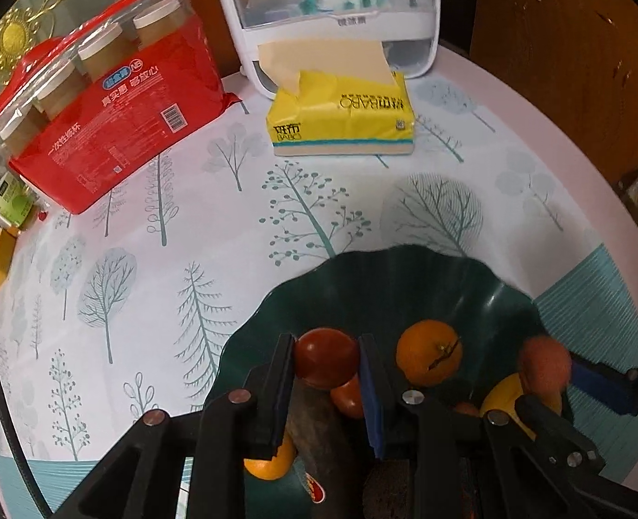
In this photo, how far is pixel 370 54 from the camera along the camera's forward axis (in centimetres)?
23.3

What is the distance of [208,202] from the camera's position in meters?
0.257

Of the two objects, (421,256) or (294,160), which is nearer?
(421,256)

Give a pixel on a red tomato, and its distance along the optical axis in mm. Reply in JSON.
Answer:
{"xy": [326, 358], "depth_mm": 103}

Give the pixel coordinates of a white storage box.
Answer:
[337,9]

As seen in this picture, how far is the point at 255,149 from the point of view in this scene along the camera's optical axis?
28.2cm

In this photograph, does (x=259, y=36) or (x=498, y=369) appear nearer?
(x=498, y=369)

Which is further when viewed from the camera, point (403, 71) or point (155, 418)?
point (403, 71)

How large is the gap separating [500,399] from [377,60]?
303 mm

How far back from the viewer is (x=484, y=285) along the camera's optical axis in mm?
164

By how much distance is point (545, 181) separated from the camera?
0.221 m

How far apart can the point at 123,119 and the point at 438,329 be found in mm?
365

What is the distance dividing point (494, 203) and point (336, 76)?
0.181 meters

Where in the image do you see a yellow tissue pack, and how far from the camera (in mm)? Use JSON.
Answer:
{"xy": [342, 117], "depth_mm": 222}

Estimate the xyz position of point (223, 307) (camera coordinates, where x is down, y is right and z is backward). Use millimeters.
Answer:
(36, -72, -206)

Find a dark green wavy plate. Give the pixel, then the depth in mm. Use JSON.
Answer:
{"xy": [416, 282], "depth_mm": 177}

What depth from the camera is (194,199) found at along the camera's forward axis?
263 mm

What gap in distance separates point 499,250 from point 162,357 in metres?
0.284

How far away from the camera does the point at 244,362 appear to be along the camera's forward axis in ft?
0.537

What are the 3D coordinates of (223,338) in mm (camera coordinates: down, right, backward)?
(58, -70, -194)

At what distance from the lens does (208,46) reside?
25.2 centimetres
